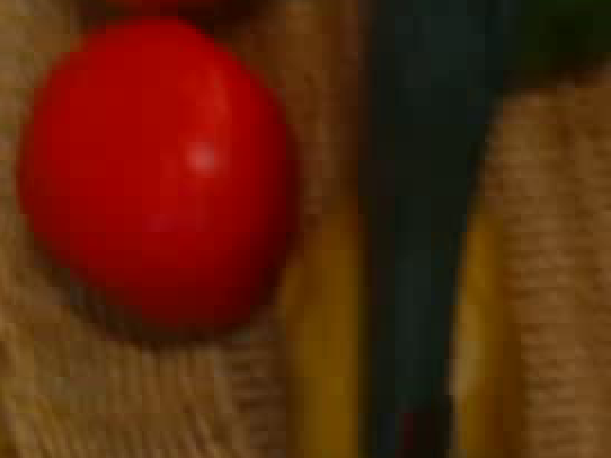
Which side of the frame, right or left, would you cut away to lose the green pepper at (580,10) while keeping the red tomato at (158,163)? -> Right
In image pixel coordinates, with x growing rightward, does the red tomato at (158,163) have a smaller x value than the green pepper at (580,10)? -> Yes
